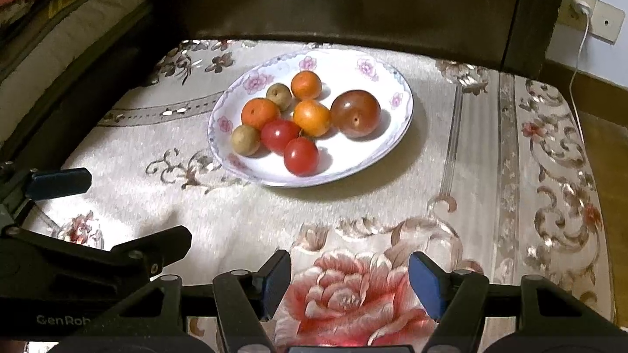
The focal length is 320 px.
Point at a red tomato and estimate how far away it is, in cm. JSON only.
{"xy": [302, 156], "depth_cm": 23.8}
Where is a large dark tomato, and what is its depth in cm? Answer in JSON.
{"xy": [355, 111], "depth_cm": 24.9}
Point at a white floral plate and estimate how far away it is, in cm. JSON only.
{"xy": [343, 69], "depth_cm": 32.1}
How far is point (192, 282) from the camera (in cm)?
20.8
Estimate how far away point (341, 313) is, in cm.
19.2
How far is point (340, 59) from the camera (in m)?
0.32
